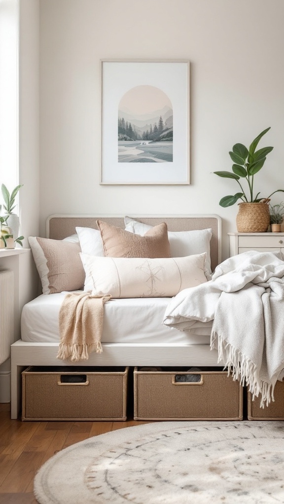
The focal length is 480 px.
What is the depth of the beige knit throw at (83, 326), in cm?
242.8
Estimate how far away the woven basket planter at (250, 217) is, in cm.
327.5
